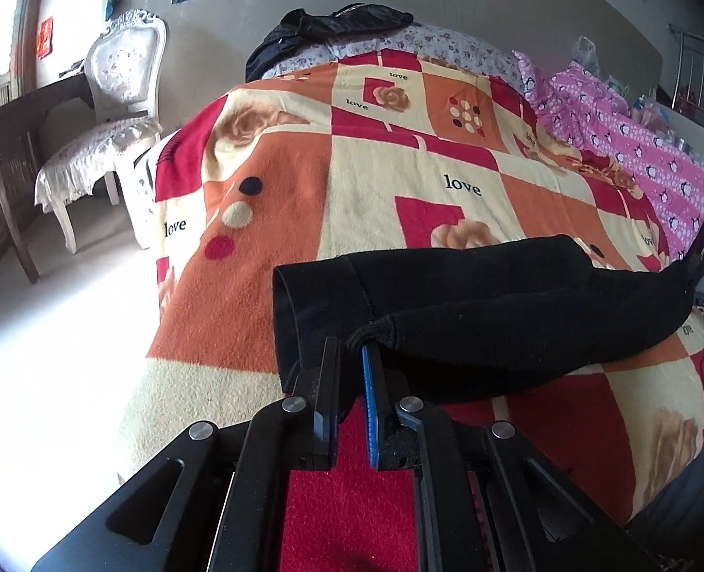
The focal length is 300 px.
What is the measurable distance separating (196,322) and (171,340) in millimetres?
23

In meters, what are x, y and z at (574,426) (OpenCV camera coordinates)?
(0.161, 0.103, 0.153)

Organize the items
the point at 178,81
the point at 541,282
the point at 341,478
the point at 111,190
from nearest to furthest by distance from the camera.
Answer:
the point at 341,478
the point at 541,282
the point at 178,81
the point at 111,190

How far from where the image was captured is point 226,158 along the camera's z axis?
0.446 meters

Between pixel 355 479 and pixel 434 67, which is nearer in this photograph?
pixel 355 479

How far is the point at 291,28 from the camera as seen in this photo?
743mm

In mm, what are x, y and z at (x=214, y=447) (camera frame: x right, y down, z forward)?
(-34, 41, 61)

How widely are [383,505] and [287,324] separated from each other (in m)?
0.122

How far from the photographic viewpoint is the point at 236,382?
6.33 inches

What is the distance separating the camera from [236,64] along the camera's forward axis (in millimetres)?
1031

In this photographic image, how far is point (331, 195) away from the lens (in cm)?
32.7

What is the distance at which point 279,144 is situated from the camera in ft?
1.175

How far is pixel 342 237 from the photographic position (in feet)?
0.919

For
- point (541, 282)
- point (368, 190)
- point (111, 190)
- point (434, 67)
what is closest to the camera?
point (541, 282)

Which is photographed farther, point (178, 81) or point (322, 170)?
point (178, 81)

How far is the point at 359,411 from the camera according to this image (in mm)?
154

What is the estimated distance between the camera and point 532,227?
1.156 ft

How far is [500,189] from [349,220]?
0.246 metres

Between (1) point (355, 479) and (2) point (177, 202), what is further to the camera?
(2) point (177, 202)

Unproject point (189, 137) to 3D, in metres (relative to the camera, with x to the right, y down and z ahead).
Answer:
(-0.319, -0.290, 0.469)

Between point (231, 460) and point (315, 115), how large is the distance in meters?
0.629

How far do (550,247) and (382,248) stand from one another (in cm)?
17.5

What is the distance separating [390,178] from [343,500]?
0.342m
